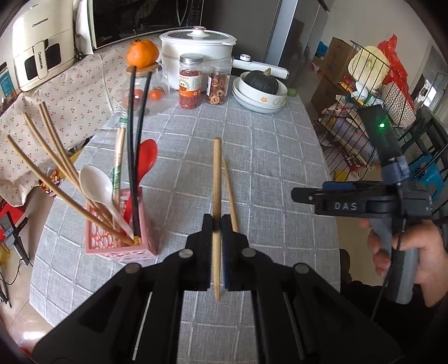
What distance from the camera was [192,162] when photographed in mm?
342

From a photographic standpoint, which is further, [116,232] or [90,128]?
[90,128]

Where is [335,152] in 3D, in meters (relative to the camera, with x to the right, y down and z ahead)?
(0.458, -0.092, 0.542)

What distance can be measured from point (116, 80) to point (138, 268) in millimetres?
653

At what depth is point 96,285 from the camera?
183 millimetres

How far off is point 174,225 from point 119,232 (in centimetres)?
9.6

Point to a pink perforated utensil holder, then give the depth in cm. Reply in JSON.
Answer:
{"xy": [120, 240], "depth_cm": 19.5}

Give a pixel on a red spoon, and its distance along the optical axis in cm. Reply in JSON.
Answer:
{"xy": [145, 159], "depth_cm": 17.3}

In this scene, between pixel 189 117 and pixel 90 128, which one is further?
pixel 90 128

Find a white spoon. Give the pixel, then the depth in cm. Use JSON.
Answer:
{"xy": [94, 182], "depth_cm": 15.4}

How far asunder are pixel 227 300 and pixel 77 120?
660 millimetres

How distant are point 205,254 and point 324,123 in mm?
686

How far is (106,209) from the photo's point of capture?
18.4 centimetres

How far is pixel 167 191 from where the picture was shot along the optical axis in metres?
0.299

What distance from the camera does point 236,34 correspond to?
0.605 metres

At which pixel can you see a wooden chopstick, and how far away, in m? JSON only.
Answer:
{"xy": [216, 179], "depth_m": 0.134}

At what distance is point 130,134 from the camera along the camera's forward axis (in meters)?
0.138

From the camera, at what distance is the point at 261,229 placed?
0.283 metres

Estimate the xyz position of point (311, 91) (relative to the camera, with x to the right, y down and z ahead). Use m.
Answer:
(0.921, -0.819, 1.334)

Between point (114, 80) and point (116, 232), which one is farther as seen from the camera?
point (114, 80)

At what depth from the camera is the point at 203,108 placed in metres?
0.446
